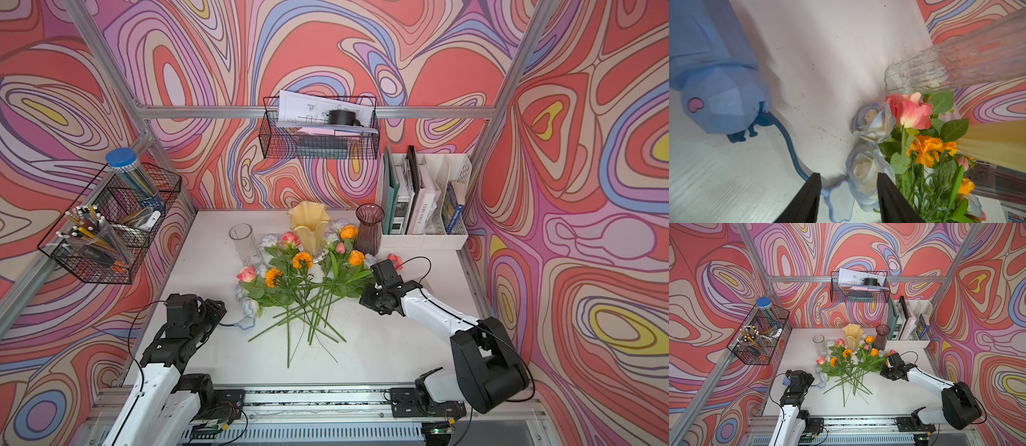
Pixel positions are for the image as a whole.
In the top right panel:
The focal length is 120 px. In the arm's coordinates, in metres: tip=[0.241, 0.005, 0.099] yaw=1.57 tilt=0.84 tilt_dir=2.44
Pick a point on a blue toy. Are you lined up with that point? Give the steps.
Blue toy: at (721, 108)
Where the gripper would land if lowered vertically: (809, 158)
Offset right in the picture ≈ -0.080 m
Offset up in the picture ≈ 0.050 m
Picture right, in the arm's axes = (cos(yaw), sin(yaw)) = (cos(1.57), sin(1.57)) = (0.001, 1.000)
Picture up, in the arm's axes = (-sin(yaw), cos(yaw)) = (-1.000, 0.001)
Move = offset right · picture right + offset up · picture up = -0.080 · (0.001, 1.000) + 0.050 · (-1.000, 0.001) = (-0.050, -0.080) m
Goal = tip + move = (0.241, 0.005) + (-0.050, -0.080) = (0.191, -0.075) m
Length of the move = √((-0.050)² + (-0.080)²) = 0.094 m
Lined up (within 0.02 m)? 0.094 ≥ 0.02, so no
